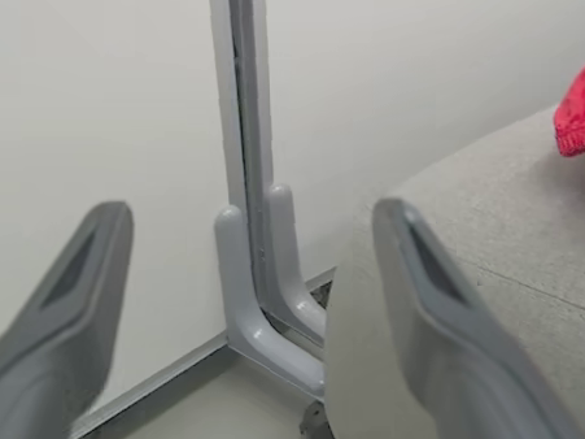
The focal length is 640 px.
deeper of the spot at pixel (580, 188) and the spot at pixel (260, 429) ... The spot at pixel (260, 429).
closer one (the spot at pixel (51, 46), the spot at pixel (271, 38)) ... The spot at pixel (51, 46).
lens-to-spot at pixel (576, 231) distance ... 419 mm.
